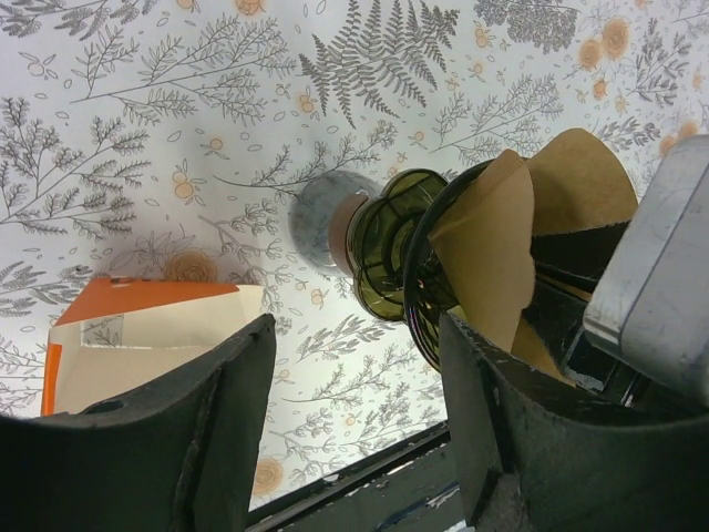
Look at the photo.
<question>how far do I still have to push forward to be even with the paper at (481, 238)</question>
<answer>3.0 centimetres</answer>
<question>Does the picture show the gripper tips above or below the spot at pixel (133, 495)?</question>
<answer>above</answer>
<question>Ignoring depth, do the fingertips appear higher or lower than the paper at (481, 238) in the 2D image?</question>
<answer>lower</answer>
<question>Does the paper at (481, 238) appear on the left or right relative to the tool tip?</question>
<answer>right</answer>
